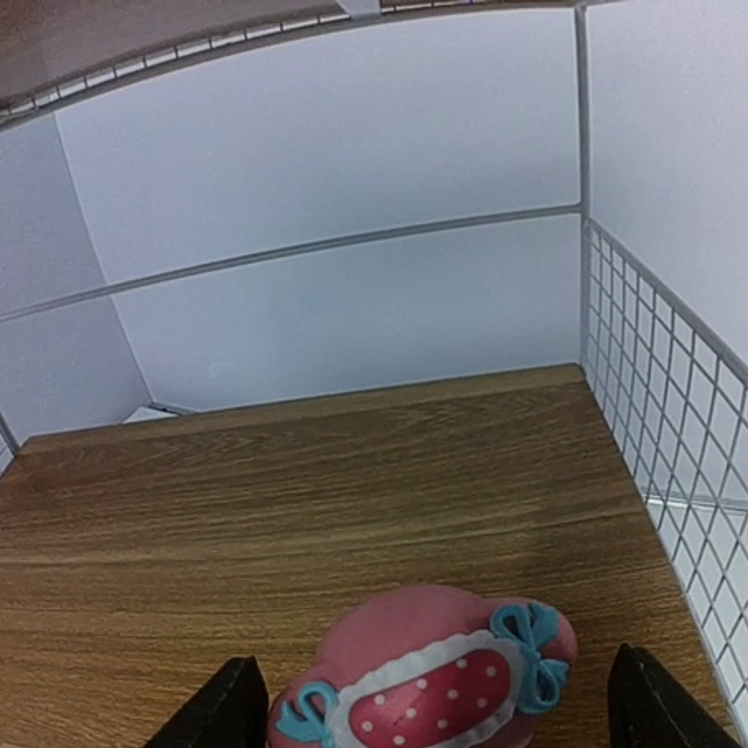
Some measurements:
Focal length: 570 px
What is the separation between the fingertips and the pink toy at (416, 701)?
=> 1.9 cm
